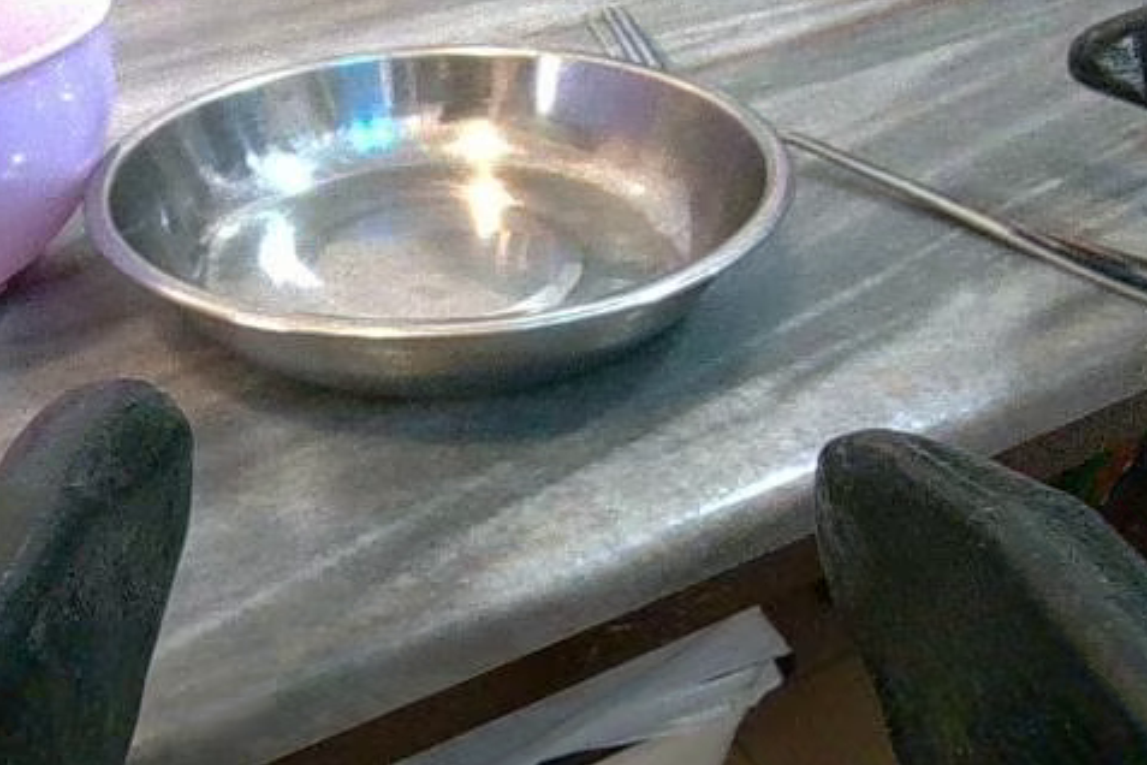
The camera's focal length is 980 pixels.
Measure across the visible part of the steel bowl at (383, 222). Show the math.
Actual size ≈ 14.4 cm
Edges: (97, 246), (788, 190)
Apparent size = √((788 − 97)² + (246 − 190)²) = 693 px
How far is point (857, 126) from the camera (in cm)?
29.5
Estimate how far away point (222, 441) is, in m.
0.187
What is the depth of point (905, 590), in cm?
8.5
